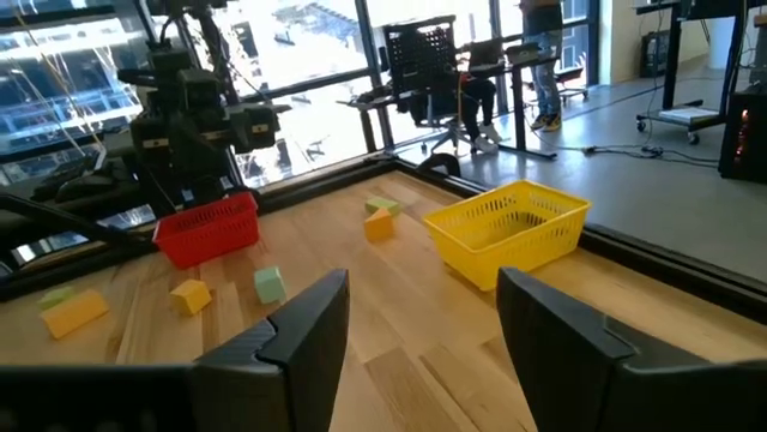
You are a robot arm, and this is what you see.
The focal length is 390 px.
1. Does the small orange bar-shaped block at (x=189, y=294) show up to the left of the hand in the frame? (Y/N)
Y
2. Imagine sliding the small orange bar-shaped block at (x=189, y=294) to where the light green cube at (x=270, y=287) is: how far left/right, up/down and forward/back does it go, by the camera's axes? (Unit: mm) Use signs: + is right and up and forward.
[+102, +11, -13]
